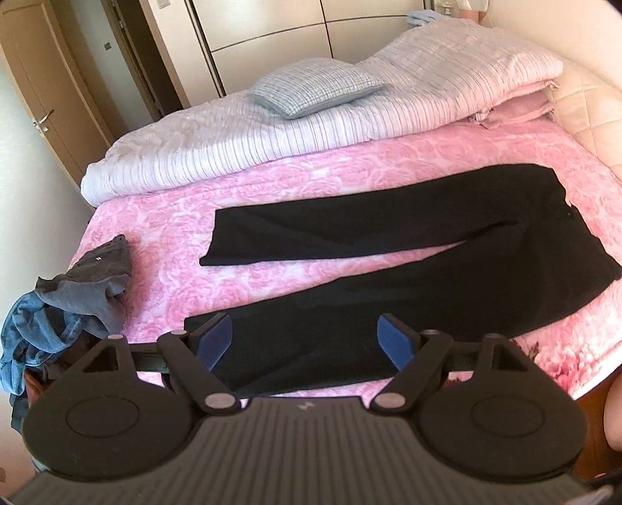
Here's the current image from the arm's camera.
<question>is the spot at pixel (368, 324) further away than 700 mm from cam</question>
<answer>No</answer>
<question>is the spot at pixel (182, 296) further away than 300 mm from cam</question>
<answer>Yes</answer>
<question>is the spot at pixel (292, 54) further away than 3000 mm from cam</question>
<answer>No</answer>
<question>is the spot at pixel (243, 198) further away than 1700 mm from cam</question>
<answer>No</answer>
<question>is the spot at pixel (153, 227) further away than 1400 mm from cam</question>
<answer>No</answer>
<question>is the spot at pixel (397, 147) further away than 1600 mm from cam</question>
<answer>No</answer>
